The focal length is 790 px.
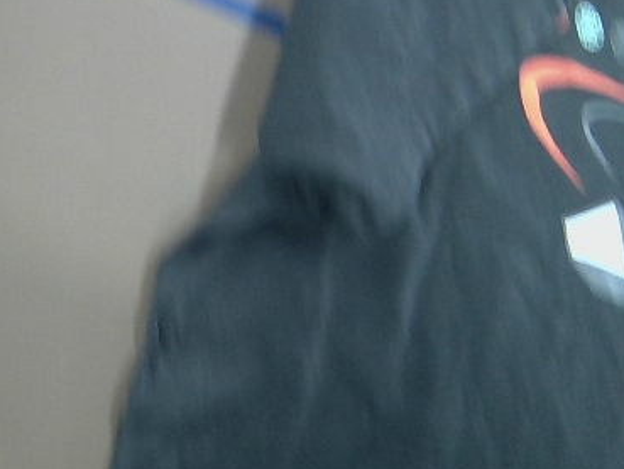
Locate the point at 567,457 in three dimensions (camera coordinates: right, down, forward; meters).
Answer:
(0.110, 0.097, 0.353)

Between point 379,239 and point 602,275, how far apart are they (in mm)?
120

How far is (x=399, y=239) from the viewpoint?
1.098 ft

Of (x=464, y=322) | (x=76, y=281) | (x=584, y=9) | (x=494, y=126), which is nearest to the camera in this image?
(x=76, y=281)

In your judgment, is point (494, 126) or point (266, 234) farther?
point (494, 126)

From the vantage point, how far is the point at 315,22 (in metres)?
0.329

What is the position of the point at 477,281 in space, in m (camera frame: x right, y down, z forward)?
(0.071, 0.021, 0.349)

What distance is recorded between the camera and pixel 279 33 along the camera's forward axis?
0.324 meters

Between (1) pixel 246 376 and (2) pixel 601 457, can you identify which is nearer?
(1) pixel 246 376

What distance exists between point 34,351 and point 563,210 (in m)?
0.244

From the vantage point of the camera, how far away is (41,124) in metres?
0.277

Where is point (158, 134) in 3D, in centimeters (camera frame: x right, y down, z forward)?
(-5.9, -3.8, 29.6)

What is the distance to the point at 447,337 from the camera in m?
0.338

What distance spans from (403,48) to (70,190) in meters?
0.157

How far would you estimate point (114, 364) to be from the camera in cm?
27.6

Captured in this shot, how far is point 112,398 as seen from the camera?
0.273 m

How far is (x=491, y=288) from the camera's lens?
351 millimetres

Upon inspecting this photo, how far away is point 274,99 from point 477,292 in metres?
0.121

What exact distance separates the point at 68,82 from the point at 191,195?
62 mm

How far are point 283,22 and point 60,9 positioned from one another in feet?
0.298

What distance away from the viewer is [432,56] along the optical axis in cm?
35.2

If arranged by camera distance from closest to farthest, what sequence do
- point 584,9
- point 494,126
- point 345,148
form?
1. point 345,148
2. point 494,126
3. point 584,9
